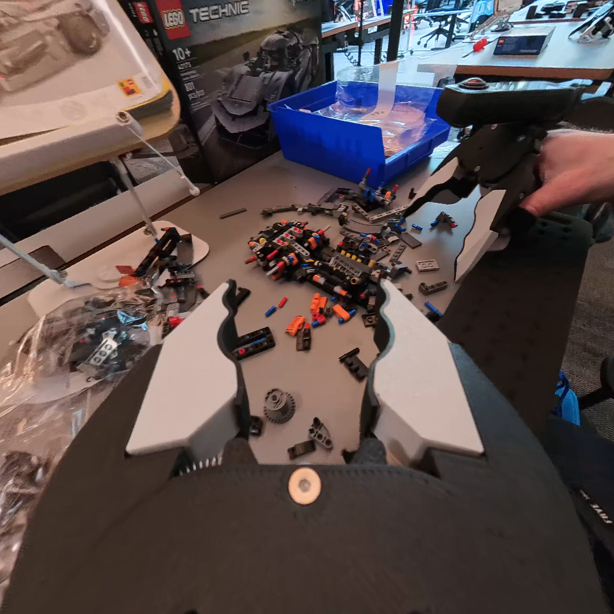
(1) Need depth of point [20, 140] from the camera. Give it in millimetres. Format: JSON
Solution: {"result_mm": 225}
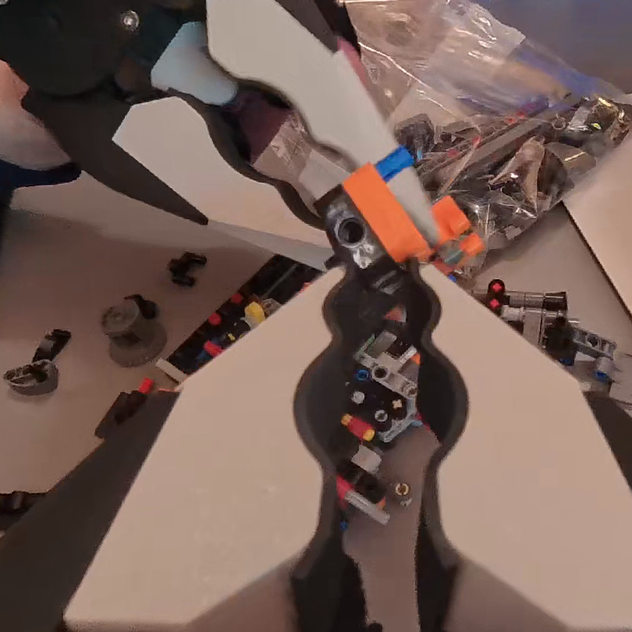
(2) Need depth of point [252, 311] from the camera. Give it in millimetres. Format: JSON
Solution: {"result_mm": 268}
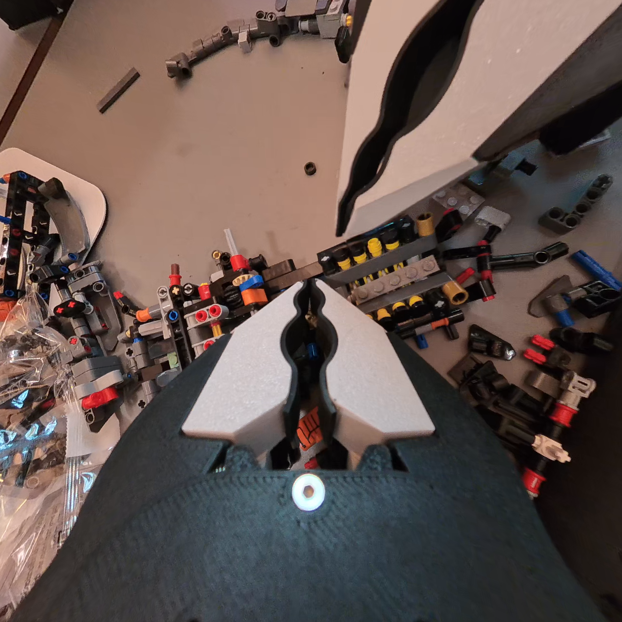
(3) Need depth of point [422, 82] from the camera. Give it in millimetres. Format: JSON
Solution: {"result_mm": 94}
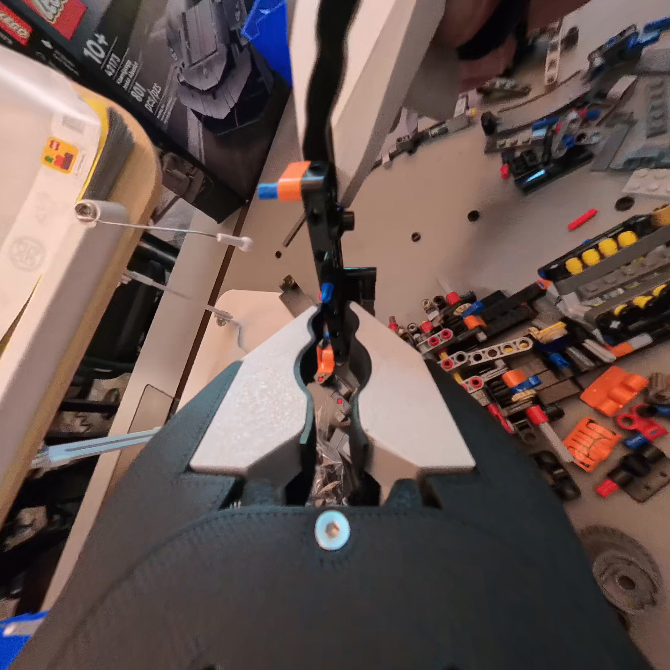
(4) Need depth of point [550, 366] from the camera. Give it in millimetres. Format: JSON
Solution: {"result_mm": 158}
